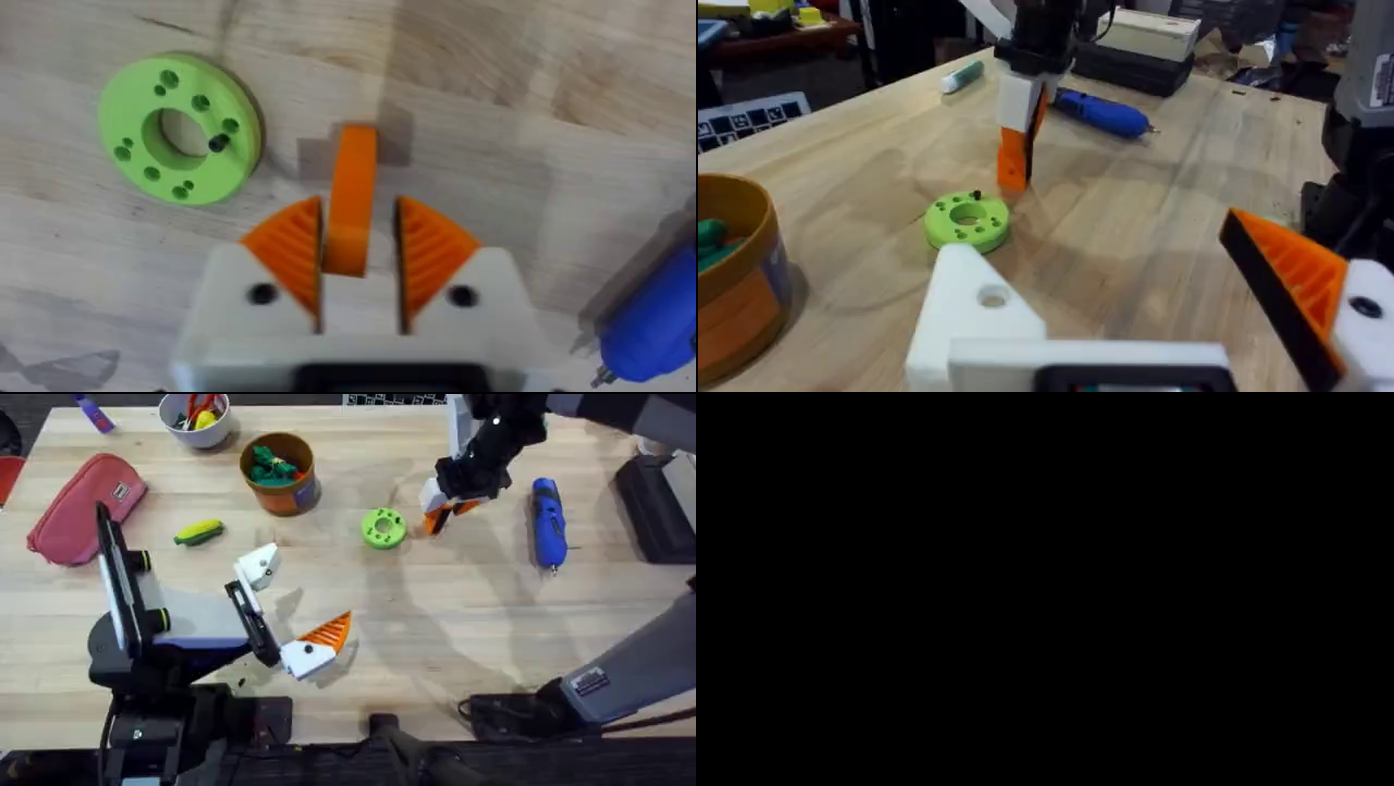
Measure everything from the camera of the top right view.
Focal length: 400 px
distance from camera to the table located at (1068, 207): 47.4 centimeters
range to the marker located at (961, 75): 73.9 centimeters
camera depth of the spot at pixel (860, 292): 35.2 centimeters
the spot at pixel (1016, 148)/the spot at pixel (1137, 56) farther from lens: The spot at pixel (1137, 56)
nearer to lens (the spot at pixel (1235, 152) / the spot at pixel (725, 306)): The spot at pixel (725, 306)
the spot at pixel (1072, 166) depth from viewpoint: 54.8 centimeters
